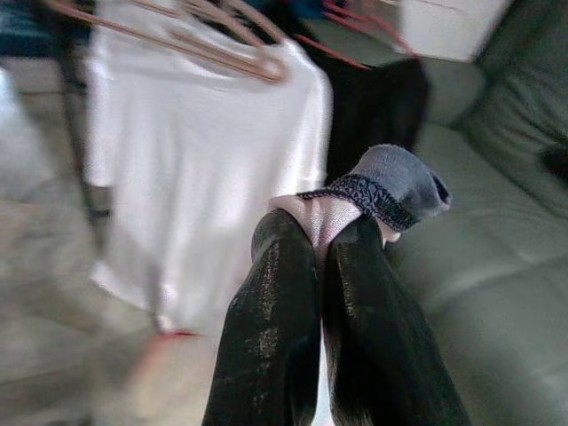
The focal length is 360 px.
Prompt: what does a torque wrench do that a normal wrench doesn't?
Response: it lets you tighten a bolt to a specific torque so you don't over- or under-tighten it.

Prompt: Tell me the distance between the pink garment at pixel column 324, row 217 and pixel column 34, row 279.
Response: 102.1 cm

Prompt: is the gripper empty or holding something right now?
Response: holding something

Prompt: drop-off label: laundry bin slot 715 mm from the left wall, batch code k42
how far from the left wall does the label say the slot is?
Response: the label says it's 715 mm from the left wall.

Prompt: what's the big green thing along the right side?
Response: a sofa

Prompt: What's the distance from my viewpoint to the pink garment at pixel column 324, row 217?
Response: 8.0 cm

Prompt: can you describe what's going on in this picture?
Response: a dark two-fingered gripper is holding a small piece of grey and pale pink fabric. behind it, a white top and a black garment are hanging up, next to a green couch. the background is quite blurry.

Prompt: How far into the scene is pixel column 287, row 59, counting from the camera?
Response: 46.0 cm

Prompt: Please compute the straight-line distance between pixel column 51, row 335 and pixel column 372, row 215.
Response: 96.5 cm

